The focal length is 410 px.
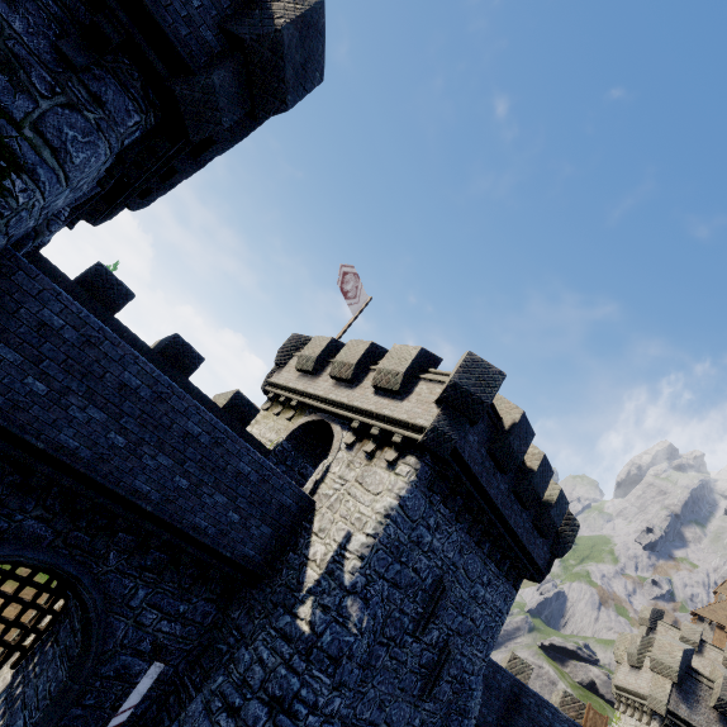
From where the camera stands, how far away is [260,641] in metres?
10.3

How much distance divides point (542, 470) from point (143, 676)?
43.5ft

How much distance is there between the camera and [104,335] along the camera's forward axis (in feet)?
28.1

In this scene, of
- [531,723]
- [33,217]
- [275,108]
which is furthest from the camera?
[531,723]

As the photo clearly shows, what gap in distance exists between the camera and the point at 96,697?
9.63 metres

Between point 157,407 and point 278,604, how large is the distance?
6300mm

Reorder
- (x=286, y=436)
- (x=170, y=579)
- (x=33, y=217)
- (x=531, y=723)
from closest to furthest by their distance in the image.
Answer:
(x=33, y=217)
(x=170, y=579)
(x=286, y=436)
(x=531, y=723)

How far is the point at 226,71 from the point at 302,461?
13429 millimetres

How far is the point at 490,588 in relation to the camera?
15.2 meters

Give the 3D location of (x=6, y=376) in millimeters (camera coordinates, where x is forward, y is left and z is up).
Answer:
(7601, 6746, -273)

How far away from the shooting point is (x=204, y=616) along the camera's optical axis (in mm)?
11240

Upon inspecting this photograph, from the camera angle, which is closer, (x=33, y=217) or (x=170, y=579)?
(x=33, y=217)

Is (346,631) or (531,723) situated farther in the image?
(531,723)

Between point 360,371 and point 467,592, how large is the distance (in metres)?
8.69

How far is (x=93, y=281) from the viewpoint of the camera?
11.9m

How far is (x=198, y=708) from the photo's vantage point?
9.52m

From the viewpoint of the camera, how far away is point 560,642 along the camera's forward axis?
246 ft

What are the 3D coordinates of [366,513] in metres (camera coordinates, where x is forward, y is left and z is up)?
(11.51, -0.09, -4.32)

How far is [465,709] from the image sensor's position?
14454 millimetres

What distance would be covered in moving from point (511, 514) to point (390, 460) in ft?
18.7

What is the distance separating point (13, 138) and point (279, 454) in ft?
41.1

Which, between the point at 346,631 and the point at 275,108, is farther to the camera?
the point at 346,631

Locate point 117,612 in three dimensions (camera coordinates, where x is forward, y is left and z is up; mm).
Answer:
(9733, 6008, -6096)
